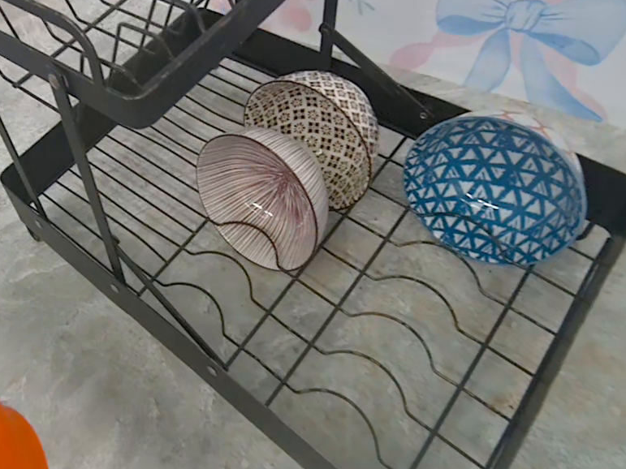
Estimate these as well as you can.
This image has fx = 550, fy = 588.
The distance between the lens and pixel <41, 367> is 16 inches.
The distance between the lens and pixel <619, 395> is 17 inches.
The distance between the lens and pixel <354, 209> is 19 inches.
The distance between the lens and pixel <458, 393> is 16 inches.
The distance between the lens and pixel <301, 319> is 17 inches.
